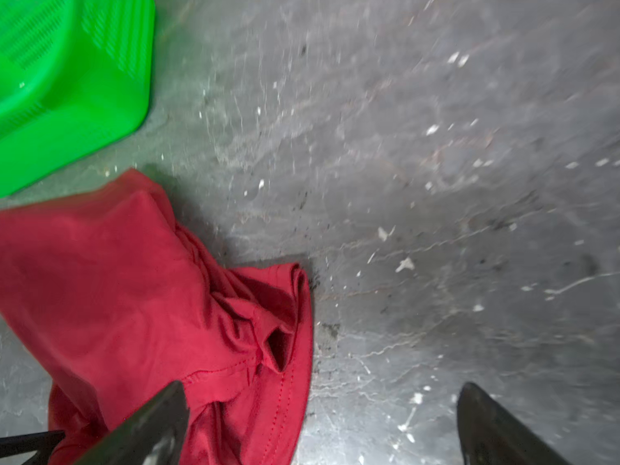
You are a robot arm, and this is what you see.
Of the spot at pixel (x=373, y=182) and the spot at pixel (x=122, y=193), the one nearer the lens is the spot at pixel (x=373, y=182).
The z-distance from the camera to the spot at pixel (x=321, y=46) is 245 mm.
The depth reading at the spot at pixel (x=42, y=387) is 290 mm.
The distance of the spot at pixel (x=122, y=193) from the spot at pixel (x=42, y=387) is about 218 mm.
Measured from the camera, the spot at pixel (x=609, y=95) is 151 mm away.
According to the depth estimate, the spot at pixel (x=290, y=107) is 244 mm from the camera.
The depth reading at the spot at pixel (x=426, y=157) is 185 mm.
